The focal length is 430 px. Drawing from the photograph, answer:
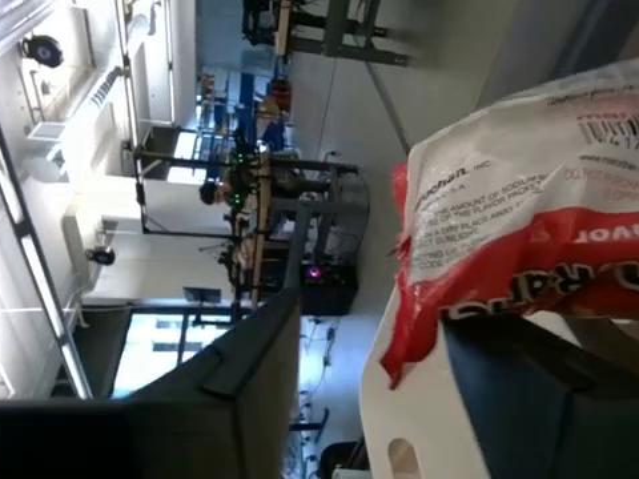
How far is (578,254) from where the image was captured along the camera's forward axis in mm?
75

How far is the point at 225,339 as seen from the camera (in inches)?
3.07

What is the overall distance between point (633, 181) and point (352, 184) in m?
3.105

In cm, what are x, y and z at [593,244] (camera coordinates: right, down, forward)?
(4.8, 0.1, 7.3)

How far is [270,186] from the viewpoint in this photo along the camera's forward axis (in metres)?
3.147

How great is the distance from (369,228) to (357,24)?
1.267 meters

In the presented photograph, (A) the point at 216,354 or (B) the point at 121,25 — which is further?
(B) the point at 121,25

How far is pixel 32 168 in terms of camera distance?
383.1 cm

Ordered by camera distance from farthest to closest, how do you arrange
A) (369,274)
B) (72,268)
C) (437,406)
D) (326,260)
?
(72,268) → (326,260) → (369,274) → (437,406)

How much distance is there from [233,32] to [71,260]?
2813 mm

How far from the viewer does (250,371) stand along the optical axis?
67 millimetres

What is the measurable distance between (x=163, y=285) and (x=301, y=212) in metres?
1.988

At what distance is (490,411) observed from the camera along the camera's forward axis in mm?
88

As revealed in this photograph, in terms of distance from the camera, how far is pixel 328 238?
10.429 ft

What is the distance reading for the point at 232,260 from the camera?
3.460 meters

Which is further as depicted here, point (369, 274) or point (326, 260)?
point (326, 260)

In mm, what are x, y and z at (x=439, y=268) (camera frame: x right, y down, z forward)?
(24, 6, 87)

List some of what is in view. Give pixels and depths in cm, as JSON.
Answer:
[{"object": "red-and-white ramen packet", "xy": [582, 186], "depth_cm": 7.7}]
